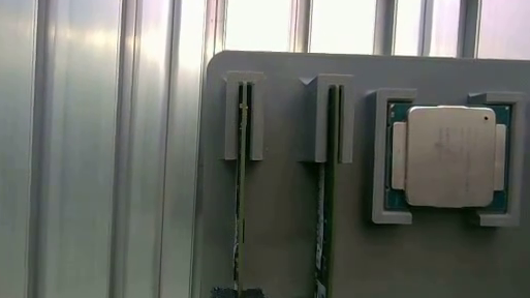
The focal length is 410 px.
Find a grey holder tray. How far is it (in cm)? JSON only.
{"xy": [284, 232], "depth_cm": 18.7}
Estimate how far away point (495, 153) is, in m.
0.173
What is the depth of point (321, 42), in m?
0.190
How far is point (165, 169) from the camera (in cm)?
19.3
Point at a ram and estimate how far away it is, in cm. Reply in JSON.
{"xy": [242, 189], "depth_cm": 16.4}
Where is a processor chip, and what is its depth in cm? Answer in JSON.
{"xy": [449, 156], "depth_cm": 17.1}
